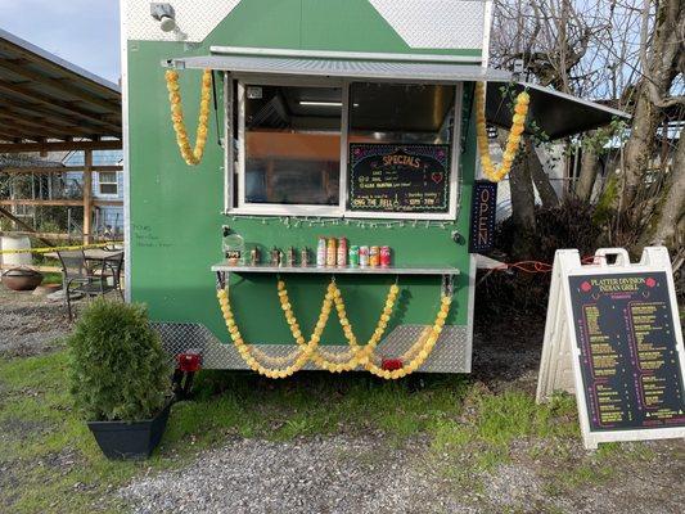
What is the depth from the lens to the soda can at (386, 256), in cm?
361.5
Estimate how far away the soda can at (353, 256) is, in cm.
360.4
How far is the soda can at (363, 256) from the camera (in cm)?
360.9
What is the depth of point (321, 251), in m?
3.602
